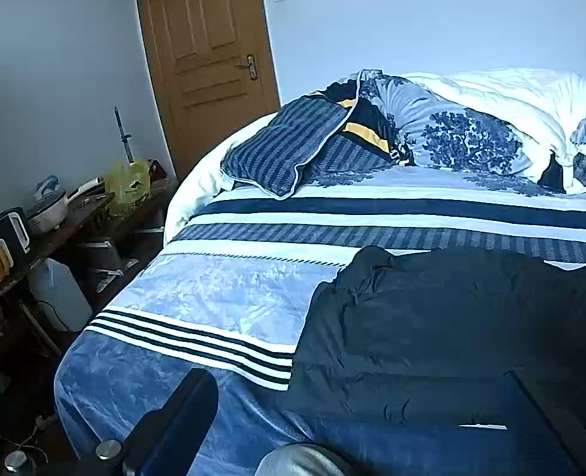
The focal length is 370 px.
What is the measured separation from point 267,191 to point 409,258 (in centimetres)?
70.4

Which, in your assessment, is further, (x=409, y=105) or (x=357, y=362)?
(x=409, y=105)

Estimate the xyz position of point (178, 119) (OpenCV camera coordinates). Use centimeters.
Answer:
(-91.8, -92.4, 267.0)

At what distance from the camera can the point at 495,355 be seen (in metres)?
0.371

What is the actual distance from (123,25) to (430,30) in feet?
6.927

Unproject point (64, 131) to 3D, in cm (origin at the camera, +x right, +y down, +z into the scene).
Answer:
(-140.2, -65.8, 184.2)

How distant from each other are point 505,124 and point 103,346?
1243 mm

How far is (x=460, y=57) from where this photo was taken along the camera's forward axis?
5.948 feet

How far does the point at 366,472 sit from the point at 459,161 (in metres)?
0.984

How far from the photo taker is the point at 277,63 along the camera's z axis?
221.4cm

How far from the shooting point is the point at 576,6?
1.343m

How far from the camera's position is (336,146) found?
47.58 inches

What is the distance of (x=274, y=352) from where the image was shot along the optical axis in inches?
22.60

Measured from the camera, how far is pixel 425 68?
1924mm

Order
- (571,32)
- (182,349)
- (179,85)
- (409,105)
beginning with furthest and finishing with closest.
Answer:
1. (179,85)
2. (571,32)
3. (409,105)
4. (182,349)

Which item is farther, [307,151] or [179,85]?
[179,85]

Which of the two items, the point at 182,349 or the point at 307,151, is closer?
the point at 182,349

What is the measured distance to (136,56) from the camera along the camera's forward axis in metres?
2.365

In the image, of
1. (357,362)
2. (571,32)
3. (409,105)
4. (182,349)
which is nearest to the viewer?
(357,362)

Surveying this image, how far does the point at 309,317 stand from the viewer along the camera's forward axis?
1.698 feet

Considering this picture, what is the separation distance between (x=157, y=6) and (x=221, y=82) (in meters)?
0.850

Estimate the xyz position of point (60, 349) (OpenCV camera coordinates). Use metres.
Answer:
(-1.039, 0.443, 1.311)

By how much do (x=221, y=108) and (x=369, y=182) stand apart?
1.751 meters
